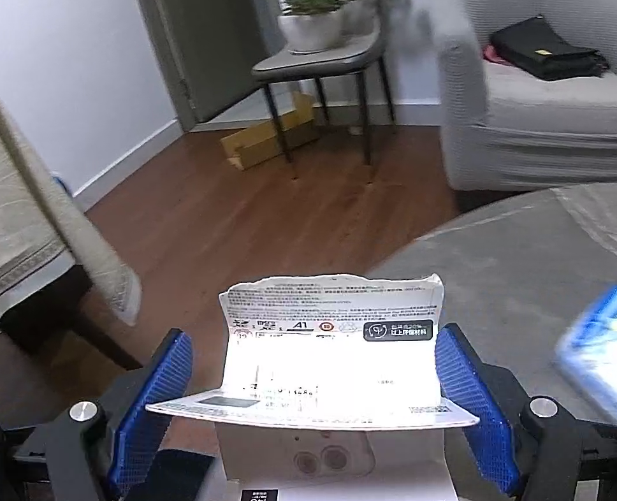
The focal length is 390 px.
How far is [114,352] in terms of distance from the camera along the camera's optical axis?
695mm

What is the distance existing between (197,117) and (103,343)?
74.56 inches

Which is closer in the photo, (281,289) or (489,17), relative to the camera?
(281,289)

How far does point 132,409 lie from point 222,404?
29 mm

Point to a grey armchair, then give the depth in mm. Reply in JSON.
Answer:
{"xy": [550, 83], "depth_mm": 803}

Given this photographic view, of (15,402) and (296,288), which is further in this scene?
(15,402)

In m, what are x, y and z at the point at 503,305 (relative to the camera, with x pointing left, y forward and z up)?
(-0.106, 0.194, -0.031)

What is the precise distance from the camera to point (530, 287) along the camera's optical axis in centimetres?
19.7

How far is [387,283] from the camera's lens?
0.116 metres

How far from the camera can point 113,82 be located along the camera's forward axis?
1729mm

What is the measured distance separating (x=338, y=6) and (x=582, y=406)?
1281 millimetres

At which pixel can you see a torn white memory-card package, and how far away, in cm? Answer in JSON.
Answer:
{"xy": [333, 363], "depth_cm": 12.4}

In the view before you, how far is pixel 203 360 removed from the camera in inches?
34.78

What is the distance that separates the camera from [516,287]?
201 mm

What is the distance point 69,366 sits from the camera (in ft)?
3.090

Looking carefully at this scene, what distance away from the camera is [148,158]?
2030 millimetres

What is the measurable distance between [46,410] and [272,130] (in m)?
1.397

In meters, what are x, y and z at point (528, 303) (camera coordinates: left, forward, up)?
(-0.121, 0.190, -0.031)

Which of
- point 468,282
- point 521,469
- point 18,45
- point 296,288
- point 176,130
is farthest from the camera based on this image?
point 176,130
